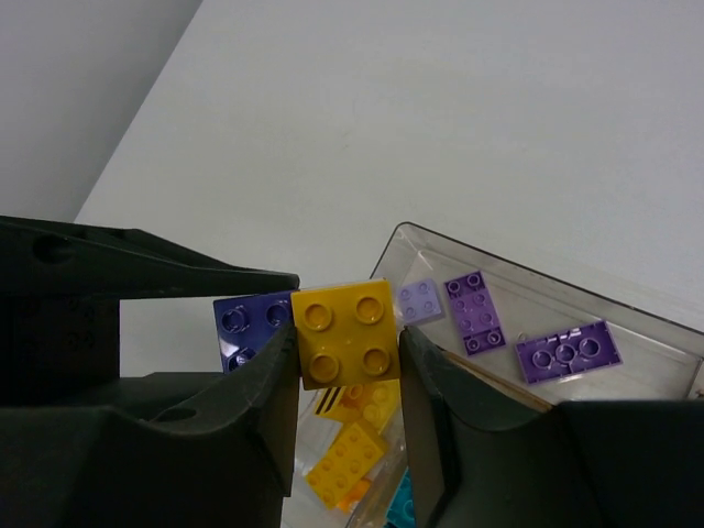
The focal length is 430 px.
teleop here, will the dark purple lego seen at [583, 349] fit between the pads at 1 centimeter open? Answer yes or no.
no
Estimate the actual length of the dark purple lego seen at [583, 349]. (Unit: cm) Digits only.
6.2
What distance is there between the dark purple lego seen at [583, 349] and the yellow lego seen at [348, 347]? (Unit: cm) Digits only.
23.4
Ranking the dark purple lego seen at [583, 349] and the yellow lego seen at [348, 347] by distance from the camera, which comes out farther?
dark purple lego
